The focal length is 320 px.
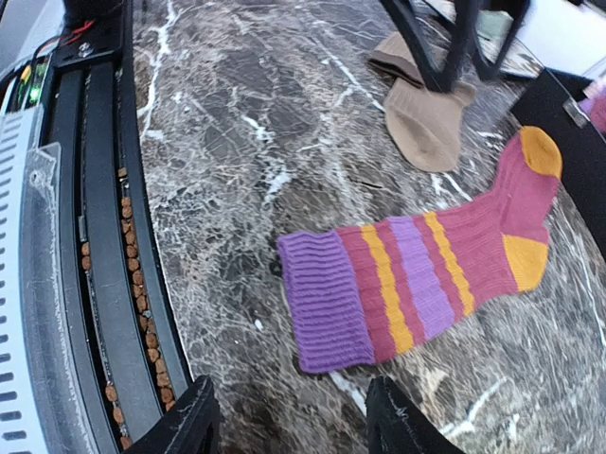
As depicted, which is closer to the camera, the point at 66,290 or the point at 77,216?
the point at 66,290

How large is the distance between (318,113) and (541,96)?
0.27 meters

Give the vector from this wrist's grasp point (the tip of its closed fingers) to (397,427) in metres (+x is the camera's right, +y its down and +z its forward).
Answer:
(0.025, -0.003, -0.027)

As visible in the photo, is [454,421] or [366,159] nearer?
[454,421]

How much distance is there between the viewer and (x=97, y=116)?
204 millimetres

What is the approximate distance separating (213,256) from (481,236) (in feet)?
0.60

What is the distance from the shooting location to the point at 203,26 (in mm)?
278

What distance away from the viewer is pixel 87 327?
143mm

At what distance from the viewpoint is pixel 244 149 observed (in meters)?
0.21

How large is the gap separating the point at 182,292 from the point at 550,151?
13.94 inches

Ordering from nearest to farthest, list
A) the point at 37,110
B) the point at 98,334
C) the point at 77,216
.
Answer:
the point at 98,334
the point at 77,216
the point at 37,110

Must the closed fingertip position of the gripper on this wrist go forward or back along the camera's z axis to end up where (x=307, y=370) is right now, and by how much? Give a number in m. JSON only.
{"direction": "forward", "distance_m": 0.054}

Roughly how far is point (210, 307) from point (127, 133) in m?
0.14

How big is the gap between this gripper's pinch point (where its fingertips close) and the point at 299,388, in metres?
0.06

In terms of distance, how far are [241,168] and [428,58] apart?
0.433 ft

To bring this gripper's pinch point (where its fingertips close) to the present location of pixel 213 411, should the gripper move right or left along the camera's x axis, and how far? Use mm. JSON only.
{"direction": "left", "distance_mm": 26}

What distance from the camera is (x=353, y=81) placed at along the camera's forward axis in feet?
0.89

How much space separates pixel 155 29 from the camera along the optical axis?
26.6 centimetres

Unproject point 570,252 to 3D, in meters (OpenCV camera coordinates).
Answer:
(0.269, 0.024, 0.236)

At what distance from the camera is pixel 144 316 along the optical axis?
15.8 centimetres

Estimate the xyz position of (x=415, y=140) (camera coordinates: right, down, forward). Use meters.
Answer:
(0.095, -0.069, 0.237)

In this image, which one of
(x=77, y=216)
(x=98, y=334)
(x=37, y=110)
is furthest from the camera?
(x=37, y=110)

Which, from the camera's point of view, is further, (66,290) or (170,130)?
(170,130)

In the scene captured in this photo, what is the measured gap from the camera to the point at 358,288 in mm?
174

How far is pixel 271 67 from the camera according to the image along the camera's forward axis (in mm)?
261

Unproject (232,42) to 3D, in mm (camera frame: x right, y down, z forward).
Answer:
(-59, -177, 272)

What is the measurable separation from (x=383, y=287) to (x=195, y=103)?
184 mm
